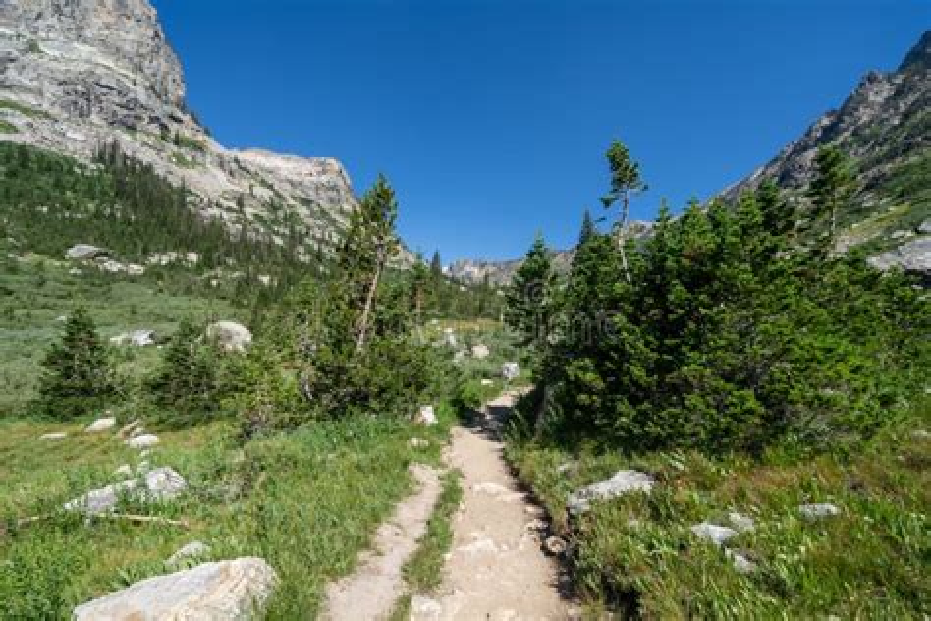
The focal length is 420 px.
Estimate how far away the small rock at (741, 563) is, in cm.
478.7
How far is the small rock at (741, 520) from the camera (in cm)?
565.2
